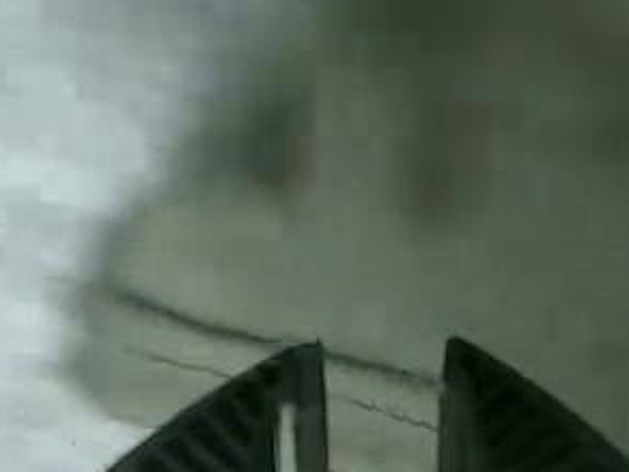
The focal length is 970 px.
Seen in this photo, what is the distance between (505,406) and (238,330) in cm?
6.5

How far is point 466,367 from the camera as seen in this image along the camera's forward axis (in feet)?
0.41

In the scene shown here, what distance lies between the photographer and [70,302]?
0.554ft

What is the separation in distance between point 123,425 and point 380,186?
6.5 cm

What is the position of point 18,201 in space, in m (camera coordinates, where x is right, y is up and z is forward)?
(-0.048, 0.006, 0.162)

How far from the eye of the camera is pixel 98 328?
0.17 m

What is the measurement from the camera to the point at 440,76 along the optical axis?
150mm

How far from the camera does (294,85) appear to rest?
0.15m

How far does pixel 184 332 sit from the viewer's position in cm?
17.0

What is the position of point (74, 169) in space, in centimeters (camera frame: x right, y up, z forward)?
(-3.8, 1.1, 15.9)

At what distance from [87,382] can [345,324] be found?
47mm

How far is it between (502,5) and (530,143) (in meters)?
0.02

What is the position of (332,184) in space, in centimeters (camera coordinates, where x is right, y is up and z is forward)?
(0.3, 0.8, 15.7)

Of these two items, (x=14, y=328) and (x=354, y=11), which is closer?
(x=354, y=11)

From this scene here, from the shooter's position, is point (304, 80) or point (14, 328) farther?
point (14, 328)

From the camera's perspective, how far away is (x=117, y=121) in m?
0.15

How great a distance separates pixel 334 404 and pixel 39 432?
0.05 metres

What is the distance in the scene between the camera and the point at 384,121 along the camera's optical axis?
0.15 m

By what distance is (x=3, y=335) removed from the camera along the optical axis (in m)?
0.17

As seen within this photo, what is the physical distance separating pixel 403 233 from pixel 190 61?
0.145 ft
